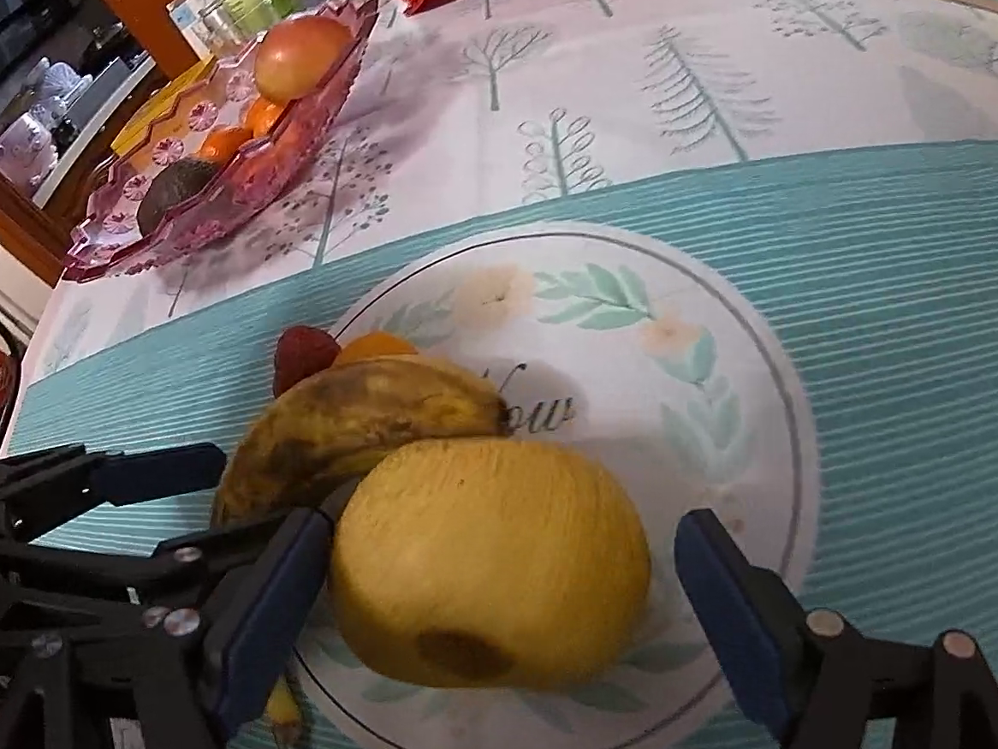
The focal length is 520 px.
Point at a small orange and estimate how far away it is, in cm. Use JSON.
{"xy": [364, 341], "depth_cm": 17.6}
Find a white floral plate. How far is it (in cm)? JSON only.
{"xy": [616, 349], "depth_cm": 17.2}
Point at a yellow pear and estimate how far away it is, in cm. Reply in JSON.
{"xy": [488, 561], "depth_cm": 9.4}
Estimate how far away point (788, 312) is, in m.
0.156
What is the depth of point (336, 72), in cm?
21.9
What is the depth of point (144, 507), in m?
0.217
